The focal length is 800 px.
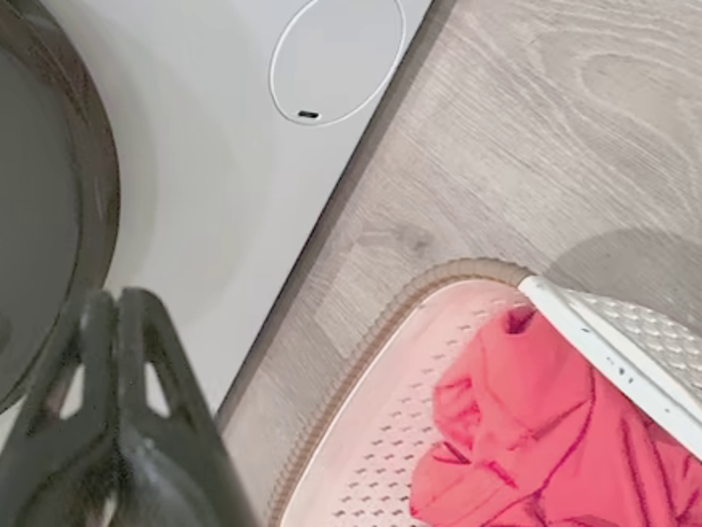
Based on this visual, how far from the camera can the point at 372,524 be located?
1.845 ft

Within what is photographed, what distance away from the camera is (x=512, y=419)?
1.546 ft

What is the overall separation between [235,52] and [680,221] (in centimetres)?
28.4

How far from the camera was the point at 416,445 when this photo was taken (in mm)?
545

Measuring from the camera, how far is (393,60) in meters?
0.64

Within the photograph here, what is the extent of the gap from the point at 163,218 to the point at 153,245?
27 millimetres

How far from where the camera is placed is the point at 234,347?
2.462 ft

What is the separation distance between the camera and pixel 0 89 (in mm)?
439

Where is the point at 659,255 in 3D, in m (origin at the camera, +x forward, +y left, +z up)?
(0.524, -0.169, 0.007)

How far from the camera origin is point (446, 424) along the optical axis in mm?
520

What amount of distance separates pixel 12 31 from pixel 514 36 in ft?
1.17

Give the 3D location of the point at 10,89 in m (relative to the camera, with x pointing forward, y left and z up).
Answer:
(0.441, 0.201, 0.104)

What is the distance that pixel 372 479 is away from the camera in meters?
0.55

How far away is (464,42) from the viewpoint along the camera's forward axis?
63.4 cm

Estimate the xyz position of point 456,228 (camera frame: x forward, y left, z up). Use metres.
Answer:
(0.629, -0.073, 0.027)

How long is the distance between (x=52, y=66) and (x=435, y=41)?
32.6 centimetres
